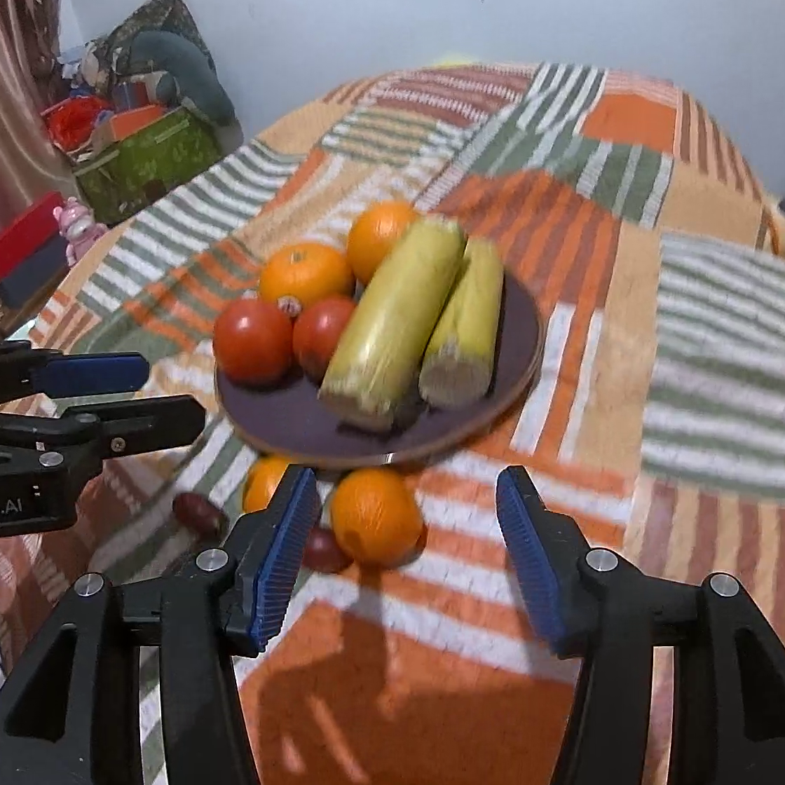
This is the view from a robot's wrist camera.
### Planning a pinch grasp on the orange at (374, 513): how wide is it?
3.3 centimeters

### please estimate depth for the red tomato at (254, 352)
22.0 centimeters

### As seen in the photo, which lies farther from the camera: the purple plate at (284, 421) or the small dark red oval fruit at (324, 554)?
the purple plate

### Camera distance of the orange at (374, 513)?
15.2 centimeters

